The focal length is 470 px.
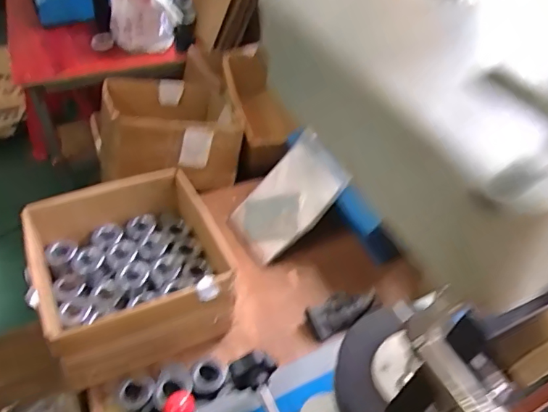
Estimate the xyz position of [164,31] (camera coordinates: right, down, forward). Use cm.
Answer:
(-40.2, -64.3, 174.5)

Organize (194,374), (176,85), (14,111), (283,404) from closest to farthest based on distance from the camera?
1. (283,404)
2. (194,374)
3. (176,85)
4. (14,111)

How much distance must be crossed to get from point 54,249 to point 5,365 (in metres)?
0.24

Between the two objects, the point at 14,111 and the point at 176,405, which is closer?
the point at 176,405

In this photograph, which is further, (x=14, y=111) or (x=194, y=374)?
(x=14, y=111)

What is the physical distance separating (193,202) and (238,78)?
0.54 m

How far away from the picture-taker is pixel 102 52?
177.2 centimetres

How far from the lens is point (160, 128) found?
1105 millimetres

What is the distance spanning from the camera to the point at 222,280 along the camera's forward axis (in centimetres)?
81.2

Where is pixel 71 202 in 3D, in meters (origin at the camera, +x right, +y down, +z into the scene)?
(-0.407, -0.007, 0.950)

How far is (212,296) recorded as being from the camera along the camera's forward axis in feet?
2.64

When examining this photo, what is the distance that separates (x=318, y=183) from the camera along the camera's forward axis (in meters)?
1.03

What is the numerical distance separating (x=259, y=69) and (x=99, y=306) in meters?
0.82

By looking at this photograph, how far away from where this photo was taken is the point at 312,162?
1053 millimetres

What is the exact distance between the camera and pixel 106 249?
0.96m

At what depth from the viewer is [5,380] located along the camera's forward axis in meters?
0.94

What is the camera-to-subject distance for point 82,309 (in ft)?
2.96

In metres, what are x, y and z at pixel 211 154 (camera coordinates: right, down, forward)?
(-0.159, -0.131, 1.197)

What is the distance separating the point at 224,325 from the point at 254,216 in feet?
1.00

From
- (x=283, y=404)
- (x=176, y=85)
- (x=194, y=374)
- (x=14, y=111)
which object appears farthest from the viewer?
(x=14, y=111)

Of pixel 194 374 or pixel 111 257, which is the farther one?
pixel 111 257

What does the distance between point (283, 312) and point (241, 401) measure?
1.211 feet

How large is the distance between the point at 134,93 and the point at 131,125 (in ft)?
1.04
